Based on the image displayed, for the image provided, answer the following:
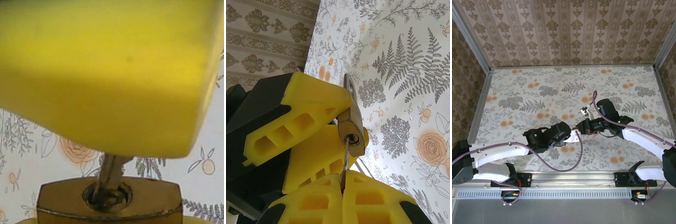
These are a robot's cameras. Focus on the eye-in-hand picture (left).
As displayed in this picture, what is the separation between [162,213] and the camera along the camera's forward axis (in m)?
0.08

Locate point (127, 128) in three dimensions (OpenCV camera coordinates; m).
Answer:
(0.002, 0.002, 0.048)

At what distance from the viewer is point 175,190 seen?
83mm

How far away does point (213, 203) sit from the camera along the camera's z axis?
230 millimetres

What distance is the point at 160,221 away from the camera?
0.08 metres

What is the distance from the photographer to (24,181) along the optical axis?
335 mm

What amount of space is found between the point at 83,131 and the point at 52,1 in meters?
0.02

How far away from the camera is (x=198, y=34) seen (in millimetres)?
29

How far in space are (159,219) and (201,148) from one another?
162 mm

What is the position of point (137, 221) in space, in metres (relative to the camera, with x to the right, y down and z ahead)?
(0.005, 0.021, 0.077)

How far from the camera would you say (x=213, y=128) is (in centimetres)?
22.8

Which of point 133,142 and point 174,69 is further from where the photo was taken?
point 133,142

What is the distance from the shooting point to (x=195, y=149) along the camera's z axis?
0.24 metres

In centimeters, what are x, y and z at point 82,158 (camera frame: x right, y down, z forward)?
(-2.2, 3.4, 29.4)

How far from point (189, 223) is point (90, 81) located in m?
0.06

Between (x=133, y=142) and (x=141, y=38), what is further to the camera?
(x=133, y=142)

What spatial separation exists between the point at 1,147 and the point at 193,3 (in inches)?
13.65

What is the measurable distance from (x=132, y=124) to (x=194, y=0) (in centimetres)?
2.1

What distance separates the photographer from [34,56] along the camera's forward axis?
3.3cm
